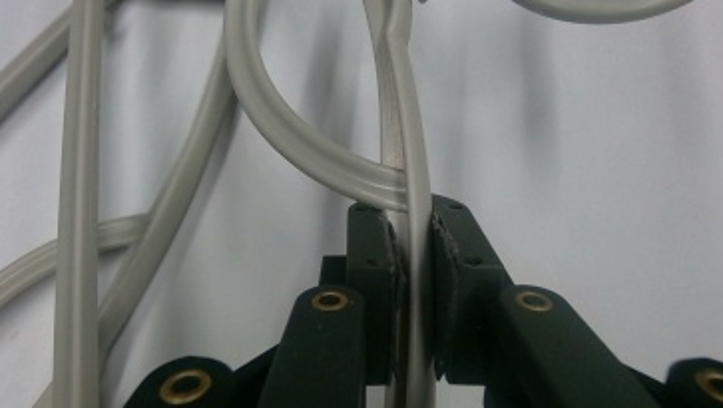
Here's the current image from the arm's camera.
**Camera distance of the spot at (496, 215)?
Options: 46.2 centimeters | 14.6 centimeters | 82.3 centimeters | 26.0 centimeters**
14.6 centimeters

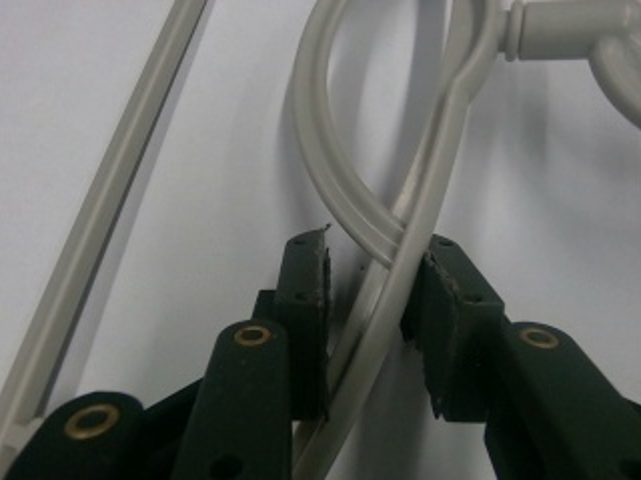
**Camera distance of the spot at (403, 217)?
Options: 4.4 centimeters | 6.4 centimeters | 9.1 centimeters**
9.1 centimeters

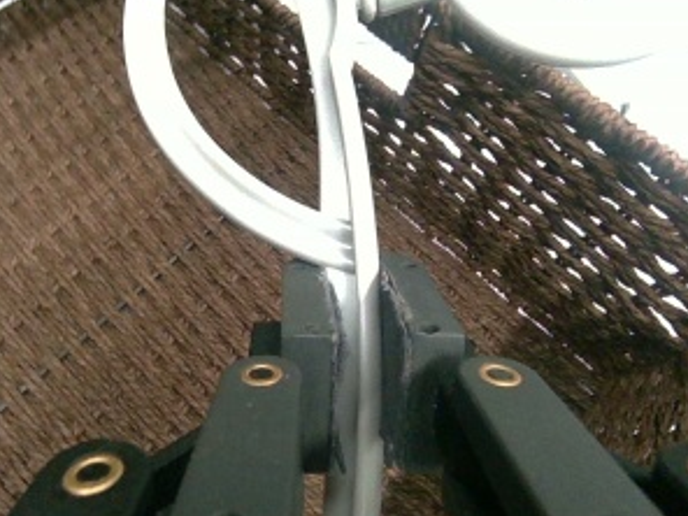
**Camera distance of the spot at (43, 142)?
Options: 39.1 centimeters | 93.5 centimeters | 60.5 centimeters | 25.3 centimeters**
25.3 centimeters

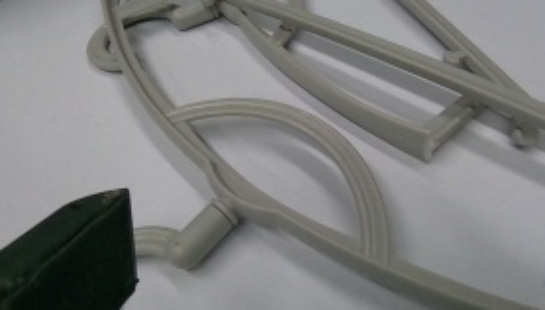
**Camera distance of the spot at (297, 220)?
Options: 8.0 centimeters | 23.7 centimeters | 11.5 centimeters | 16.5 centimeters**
16.5 centimeters

